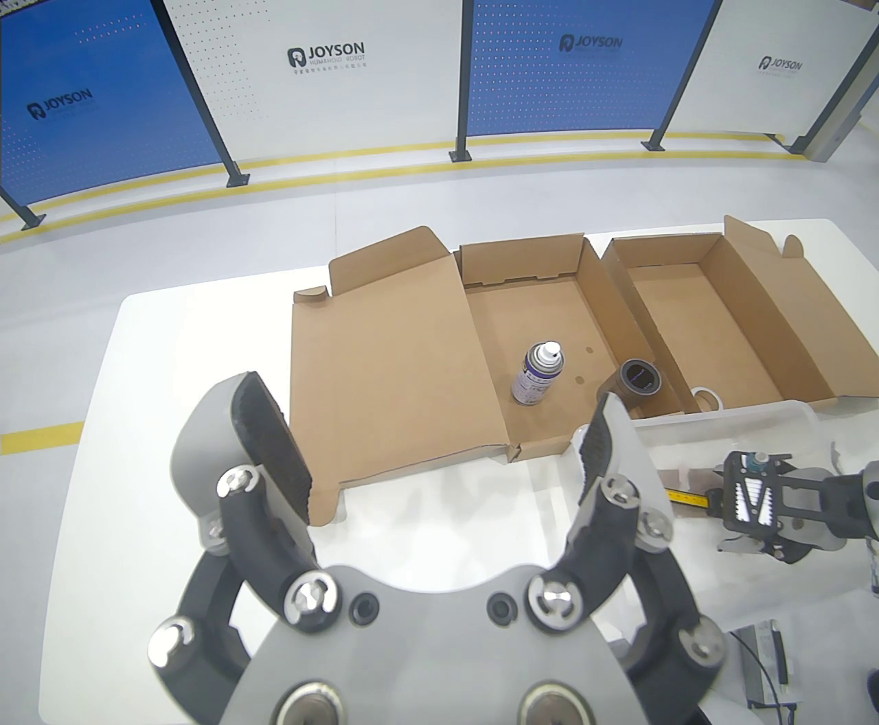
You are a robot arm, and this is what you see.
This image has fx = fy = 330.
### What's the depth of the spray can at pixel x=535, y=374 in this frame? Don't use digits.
Thirty-eight centimetres.

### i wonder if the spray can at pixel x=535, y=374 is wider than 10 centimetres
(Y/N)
N.

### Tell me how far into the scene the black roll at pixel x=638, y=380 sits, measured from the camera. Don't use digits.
Forty-one centimetres.

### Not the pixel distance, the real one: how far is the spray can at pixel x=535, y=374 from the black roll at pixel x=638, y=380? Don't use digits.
Fourteen centimetres.

